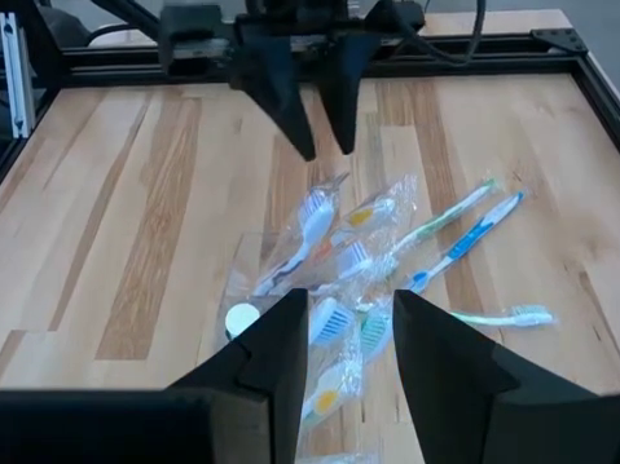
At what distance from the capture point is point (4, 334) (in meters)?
0.370

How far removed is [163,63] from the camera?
0.878 feet

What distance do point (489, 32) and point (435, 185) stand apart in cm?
31.6

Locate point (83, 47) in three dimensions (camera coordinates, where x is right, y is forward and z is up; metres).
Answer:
(-0.334, 0.618, 0.273)

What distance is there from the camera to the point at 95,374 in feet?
1.133

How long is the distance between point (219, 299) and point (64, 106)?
38.6cm

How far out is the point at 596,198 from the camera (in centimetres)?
43.4

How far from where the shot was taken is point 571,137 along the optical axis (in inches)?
19.31

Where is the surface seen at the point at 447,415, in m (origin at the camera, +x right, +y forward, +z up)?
(0.023, 0.071, -0.031)

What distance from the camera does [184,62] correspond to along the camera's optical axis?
0.874 feet

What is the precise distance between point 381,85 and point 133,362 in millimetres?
447

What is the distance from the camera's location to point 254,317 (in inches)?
10.53

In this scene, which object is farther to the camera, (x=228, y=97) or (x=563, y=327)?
(x=228, y=97)

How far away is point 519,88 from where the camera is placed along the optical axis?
0.550 metres

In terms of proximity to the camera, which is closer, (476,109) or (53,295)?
(53,295)

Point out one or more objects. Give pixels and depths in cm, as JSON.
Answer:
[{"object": "loose green toothbrush", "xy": [451, 212], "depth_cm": 42.9}, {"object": "loose blue toothbrush", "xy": [474, 235], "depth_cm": 40.6}]

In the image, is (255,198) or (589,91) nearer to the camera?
(255,198)

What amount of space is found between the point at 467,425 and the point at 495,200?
0.416 metres
